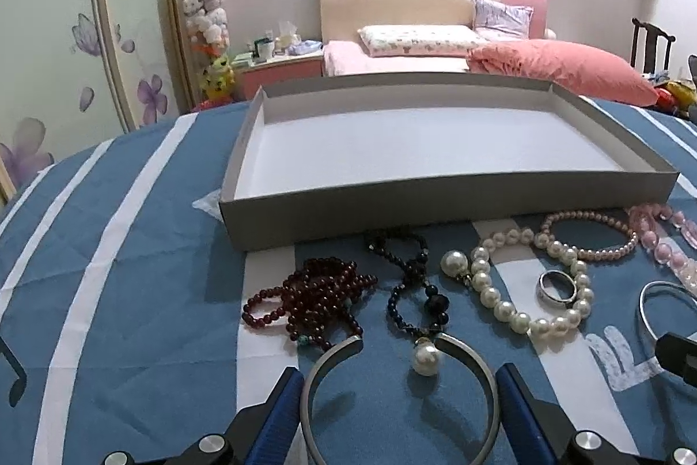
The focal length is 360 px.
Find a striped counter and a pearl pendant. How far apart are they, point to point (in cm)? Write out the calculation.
Striped counter: at (113, 310), depth: about 15.4 cm
Pearl pendant: at (424, 359), depth: about 13.7 cm
Offset in the image plane: about 17.5 cm
Depth offset = 15.4 - 13.7 = 1.7 cm
Straight-line distance = sqrt(offset in the image plane^2 + depth offset^2) = sqrt(17.5^2 + 1.7^2) = 17.6 cm
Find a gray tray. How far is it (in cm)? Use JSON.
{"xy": [431, 197], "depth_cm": 18.6}
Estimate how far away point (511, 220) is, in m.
0.21
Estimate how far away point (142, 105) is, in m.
1.18
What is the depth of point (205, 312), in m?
0.16
